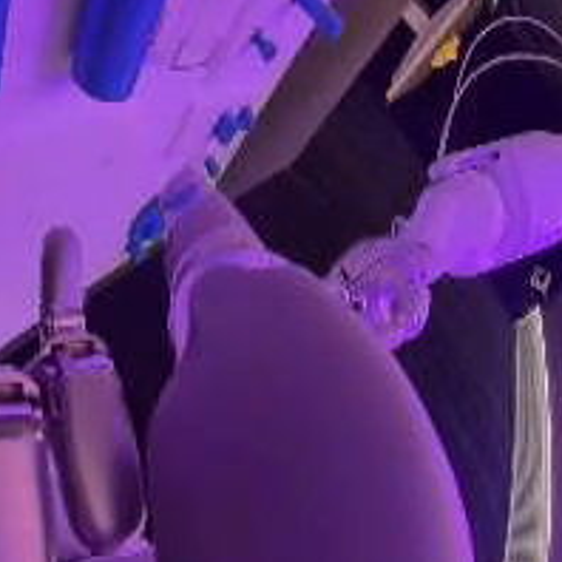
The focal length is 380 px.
Find the distance between the spot at pixel (205, 154) and the camera. Answer in inches.

15.3 in

How far into the scene is the spot at pixel (95, 63), counting from the camera (inches)?

5.5 in

what is distance of the spot at pixel (46, 46) to the camera
Answer in inches.

5.4 in

Length of the straight line joining the spot at pixel (302, 63) and the spot at pixel (279, 1) (inches)?

7.0 in

distance from camera to the spot at pixel (205, 9) (inches)?

7.6 in

Which lies at a shorter distance from the camera: the spot at pixel (302, 63) or the spot at pixel (120, 131)?

The spot at pixel (120, 131)

What distance separates the spot at pixel (279, 1) from the camera (inches)?

10.9 in

